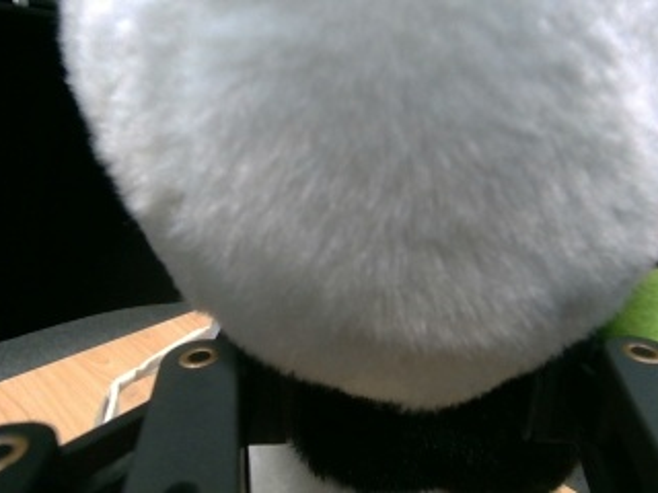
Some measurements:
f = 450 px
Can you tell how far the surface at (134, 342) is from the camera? 614 mm
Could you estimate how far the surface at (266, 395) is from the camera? 77 mm
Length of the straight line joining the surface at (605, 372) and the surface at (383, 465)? 38 mm
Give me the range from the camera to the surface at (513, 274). 51 mm
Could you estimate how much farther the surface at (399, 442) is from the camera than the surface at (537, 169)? 27 mm
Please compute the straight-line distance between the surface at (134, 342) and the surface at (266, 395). 600 mm
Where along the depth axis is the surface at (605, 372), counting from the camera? 63 mm
